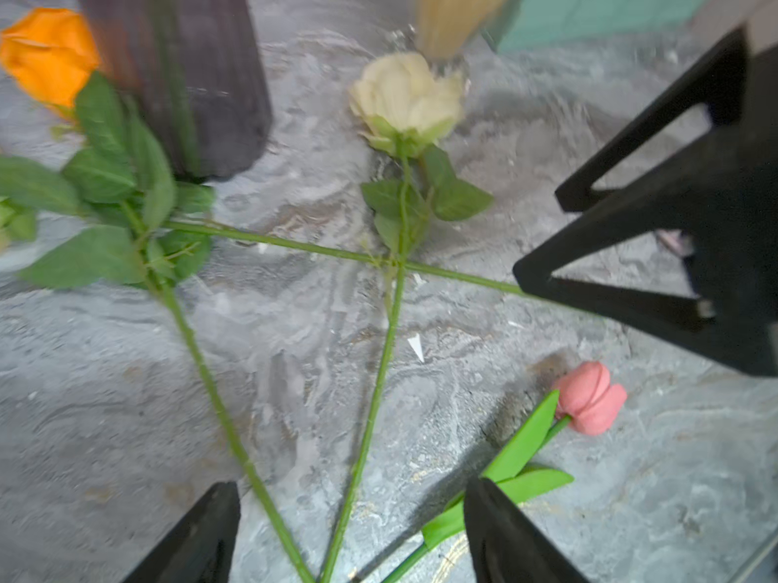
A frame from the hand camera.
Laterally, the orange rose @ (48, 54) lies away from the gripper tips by 18 centimeters left.
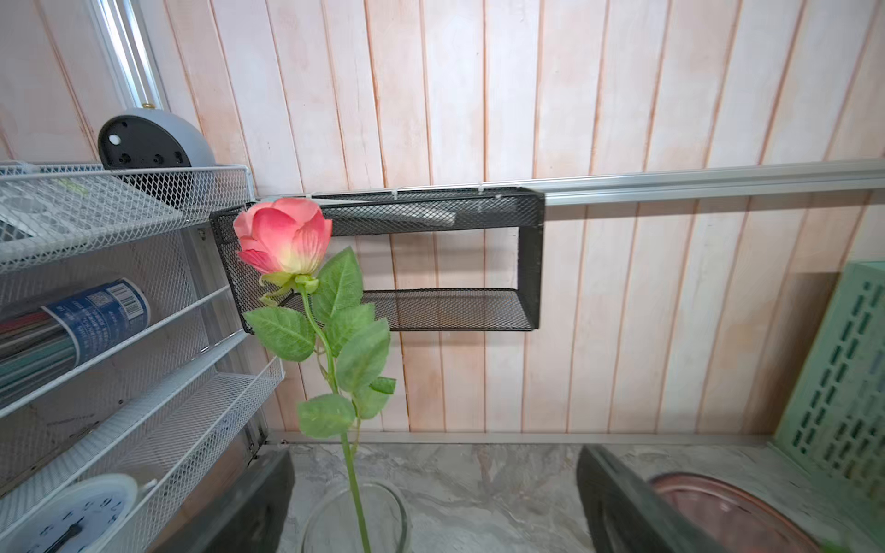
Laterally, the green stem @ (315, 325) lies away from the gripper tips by 9 centimeters left.
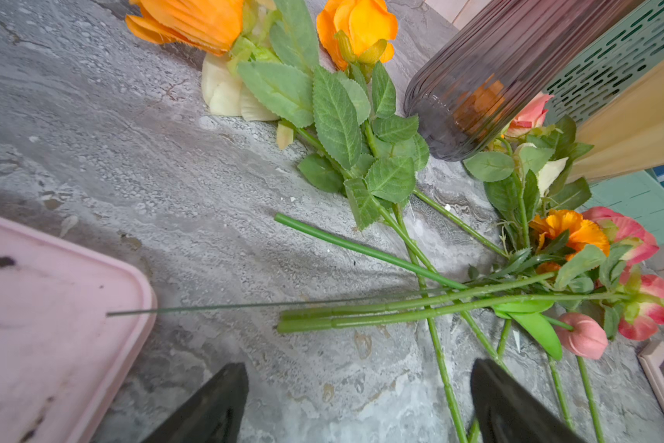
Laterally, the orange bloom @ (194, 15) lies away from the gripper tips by 8 centimeters left.
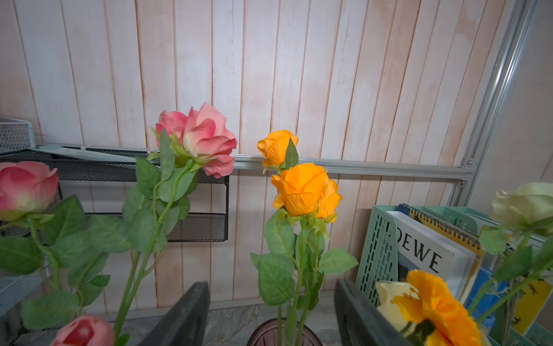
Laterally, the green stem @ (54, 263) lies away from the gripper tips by 25 centimeters left.
